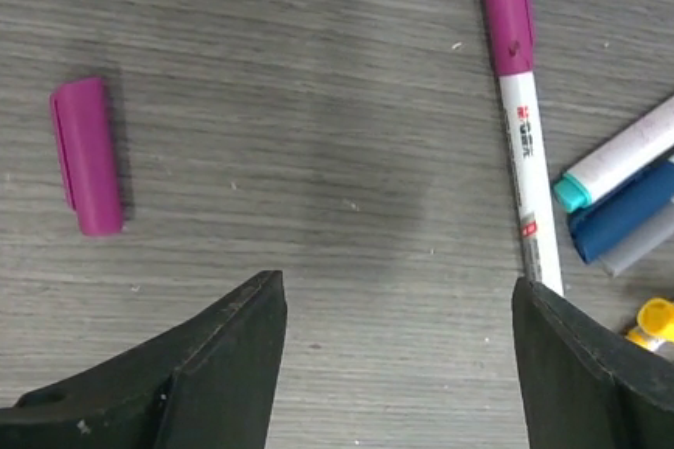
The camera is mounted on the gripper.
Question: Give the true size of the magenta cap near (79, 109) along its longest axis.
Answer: about 4.1 centimetres

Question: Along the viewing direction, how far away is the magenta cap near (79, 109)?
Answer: about 15.5 centimetres

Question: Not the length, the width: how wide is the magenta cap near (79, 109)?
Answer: about 1.5 centimetres

